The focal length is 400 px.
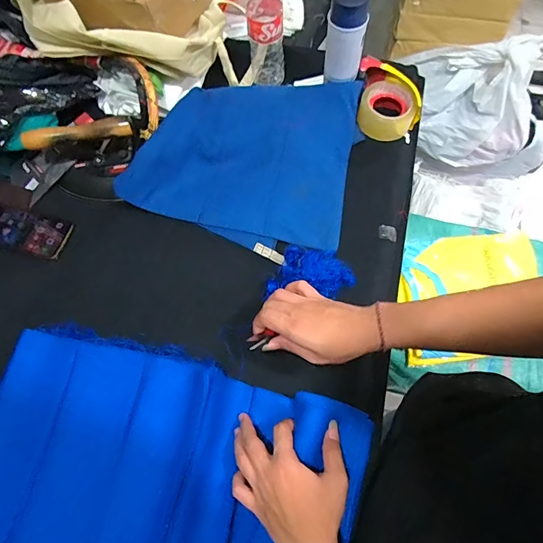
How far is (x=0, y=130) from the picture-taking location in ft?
2.244

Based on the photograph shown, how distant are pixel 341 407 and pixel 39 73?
0.742 metres

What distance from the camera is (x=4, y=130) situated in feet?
2.242

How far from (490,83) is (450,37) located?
0.221 metres

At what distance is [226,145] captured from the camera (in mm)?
703

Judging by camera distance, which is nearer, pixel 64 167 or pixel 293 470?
pixel 293 470

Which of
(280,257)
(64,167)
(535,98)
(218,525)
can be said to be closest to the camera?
(218,525)

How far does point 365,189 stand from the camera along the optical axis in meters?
0.706

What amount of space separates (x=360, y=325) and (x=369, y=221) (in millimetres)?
279

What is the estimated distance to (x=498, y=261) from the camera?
91.6 cm

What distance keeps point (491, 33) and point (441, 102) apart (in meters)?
0.264

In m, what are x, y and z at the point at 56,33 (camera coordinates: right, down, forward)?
(-0.337, -0.373, 0.631)

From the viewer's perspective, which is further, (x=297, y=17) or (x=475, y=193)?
(x=475, y=193)

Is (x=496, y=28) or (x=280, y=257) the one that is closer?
(x=280, y=257)

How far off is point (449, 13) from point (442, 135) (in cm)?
34.2

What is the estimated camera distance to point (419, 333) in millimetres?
434

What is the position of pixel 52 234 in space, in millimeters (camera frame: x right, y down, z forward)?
(-370, -62, 680)

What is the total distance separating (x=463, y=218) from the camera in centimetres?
115.3

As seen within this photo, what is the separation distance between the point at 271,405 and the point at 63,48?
665 mm

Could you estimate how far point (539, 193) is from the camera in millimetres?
1698

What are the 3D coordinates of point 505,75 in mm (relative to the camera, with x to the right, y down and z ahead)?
(650, -546, 1120)

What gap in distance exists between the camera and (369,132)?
0.749 metres

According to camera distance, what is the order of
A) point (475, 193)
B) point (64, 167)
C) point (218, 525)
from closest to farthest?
point (218, 525) → point (64, 167) → point (475, 193)
